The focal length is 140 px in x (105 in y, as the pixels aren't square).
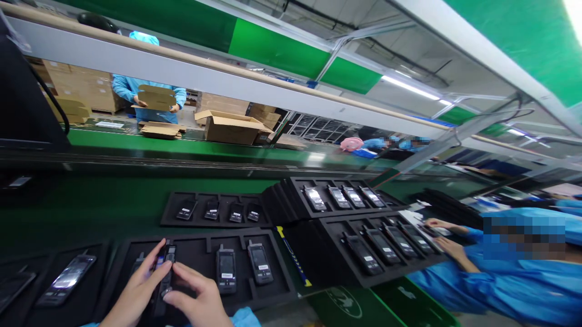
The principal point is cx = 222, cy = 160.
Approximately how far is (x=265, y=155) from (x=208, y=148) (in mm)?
731

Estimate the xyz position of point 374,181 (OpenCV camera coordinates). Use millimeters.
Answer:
(792, 145, 753)

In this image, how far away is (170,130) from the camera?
4.411ft

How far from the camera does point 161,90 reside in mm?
1151

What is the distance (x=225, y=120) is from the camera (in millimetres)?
1207

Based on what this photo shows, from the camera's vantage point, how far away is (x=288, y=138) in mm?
1671

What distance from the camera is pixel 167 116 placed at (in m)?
1.53

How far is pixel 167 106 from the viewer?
4.113 ft

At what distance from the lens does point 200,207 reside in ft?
2.17

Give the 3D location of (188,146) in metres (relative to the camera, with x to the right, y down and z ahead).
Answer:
(-0.316, -0.170, 1.311)

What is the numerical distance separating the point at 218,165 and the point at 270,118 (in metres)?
3.25

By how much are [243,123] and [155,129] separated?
31.03 inches

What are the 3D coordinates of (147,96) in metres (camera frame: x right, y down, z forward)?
(-0.614, -0.678, 1.163)

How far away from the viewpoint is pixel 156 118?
4.715 ft

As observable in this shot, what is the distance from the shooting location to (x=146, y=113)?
1390mm
